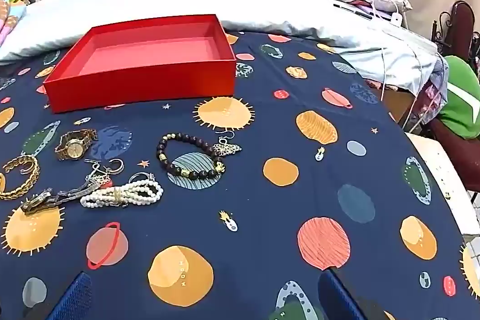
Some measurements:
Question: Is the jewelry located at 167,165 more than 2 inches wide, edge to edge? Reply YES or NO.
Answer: YES

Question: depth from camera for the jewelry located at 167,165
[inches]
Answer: About 10.2 inches

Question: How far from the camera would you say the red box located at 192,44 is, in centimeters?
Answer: About 45.4 centimeters

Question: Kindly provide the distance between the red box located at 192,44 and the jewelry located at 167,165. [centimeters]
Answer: About 31.3 centimeters

